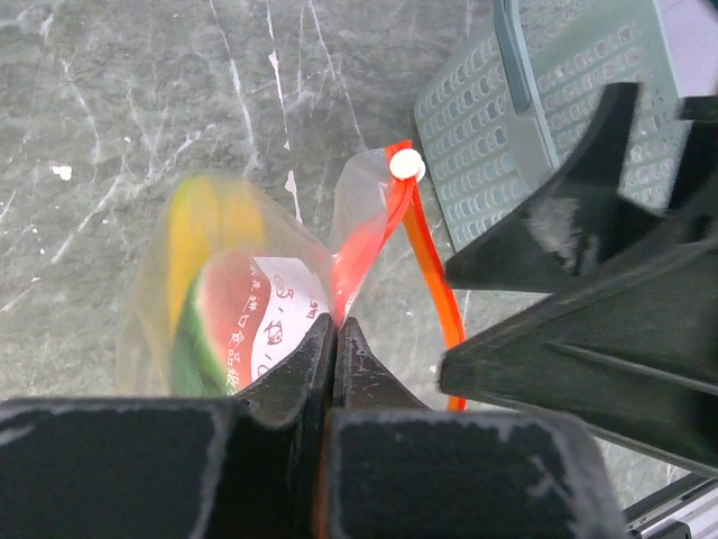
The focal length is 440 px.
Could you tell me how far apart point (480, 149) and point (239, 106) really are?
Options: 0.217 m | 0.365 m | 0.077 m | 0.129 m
0.217 m
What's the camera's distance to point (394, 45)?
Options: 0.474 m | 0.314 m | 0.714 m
0.474 m
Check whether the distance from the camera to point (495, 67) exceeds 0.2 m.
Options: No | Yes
Yes
